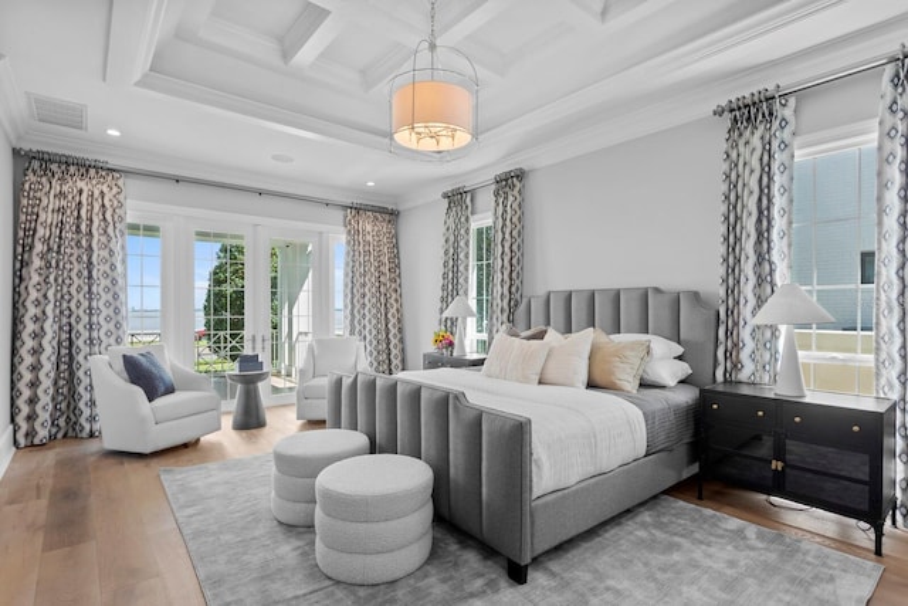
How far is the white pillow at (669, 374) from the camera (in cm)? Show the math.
Endpoints: (642, 373), (692, 372)
Real span ≈ 33.5 cm
Apparent span = √((692 − 642)² + (373 − 372)²) = 50 px
Focal length ≈ 480 px
Distance from the camera = focal length × real span / apparent span = 480 × 33.5 / 50 = 321.6 cm
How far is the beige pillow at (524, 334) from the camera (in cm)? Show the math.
Endpoints: (501, 331), (546, 333)
Real span ≈ 35.8 cm
Apparent span = √((546 − 501)² + (333 − 331)²) = 45 px
Distance from the camera = focal length × real span / apparent span = 480 × 35.8 / 45 = 381.9 cm
